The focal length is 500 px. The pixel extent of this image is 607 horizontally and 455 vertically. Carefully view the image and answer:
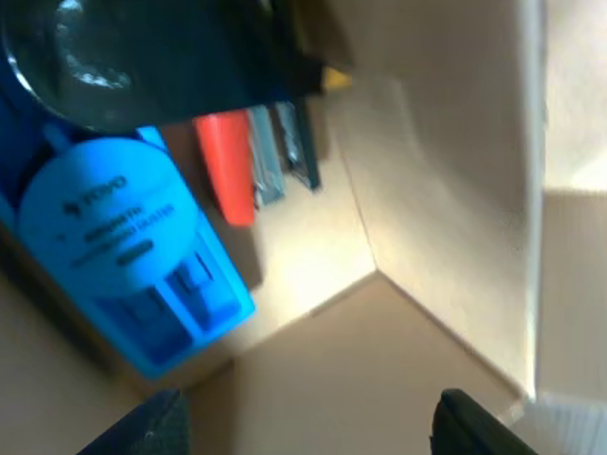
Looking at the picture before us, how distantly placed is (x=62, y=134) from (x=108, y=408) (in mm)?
100

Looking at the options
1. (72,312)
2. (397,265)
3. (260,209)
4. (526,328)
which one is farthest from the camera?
(397,265)

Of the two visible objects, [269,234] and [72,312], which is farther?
[269,234]

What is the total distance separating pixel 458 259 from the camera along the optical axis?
180mm

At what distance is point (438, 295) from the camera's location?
0.212 m

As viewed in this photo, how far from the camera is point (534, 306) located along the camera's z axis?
6.32 inches

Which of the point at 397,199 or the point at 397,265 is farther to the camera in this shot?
the point at 397,265

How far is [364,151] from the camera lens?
198mm

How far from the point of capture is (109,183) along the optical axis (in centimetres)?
15.2

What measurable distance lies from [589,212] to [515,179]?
0.508 ft

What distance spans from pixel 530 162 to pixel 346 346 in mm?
133

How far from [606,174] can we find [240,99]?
211 millimetres

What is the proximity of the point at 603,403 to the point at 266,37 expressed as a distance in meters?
0.177

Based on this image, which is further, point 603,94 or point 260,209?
point 603,94

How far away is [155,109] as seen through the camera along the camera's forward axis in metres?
0.135

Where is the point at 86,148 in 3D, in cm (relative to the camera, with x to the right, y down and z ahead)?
(-6.3, -2.3, 14.5)

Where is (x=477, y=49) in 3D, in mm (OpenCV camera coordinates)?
(42, -43, 120)

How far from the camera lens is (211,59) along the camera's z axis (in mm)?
137

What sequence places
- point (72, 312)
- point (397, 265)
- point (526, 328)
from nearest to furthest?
point (526, 328)
point (72, 312)
point (397, 265)

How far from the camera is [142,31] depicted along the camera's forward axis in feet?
0.410

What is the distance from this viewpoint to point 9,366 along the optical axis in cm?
13.0

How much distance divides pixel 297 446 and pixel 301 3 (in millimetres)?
169

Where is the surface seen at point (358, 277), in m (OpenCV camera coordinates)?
(0.029, 0.026, 0.258)
